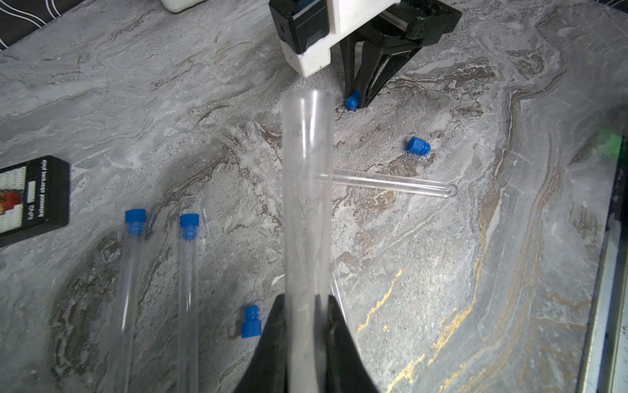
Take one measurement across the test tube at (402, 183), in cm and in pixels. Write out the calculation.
True size ≈ 13.0 cm
Edges: (332, 175), (457, 191)
Apparent size = sqrt((457 - 332)^2 + (191 - 175)^2) = 126 px
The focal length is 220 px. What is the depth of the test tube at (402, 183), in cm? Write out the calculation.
Distance from the camera = focal length * true size / apparent size = 220 * 13.0 / 126 = 22.7 cm
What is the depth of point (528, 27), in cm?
32.3
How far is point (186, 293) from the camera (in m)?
0.191
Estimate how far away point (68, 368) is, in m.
0.174
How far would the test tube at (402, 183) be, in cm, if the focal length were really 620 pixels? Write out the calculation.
Distance from the camera = focal length * true size / apparent size = 620 * 13.0 / 126 = 64.0 cm
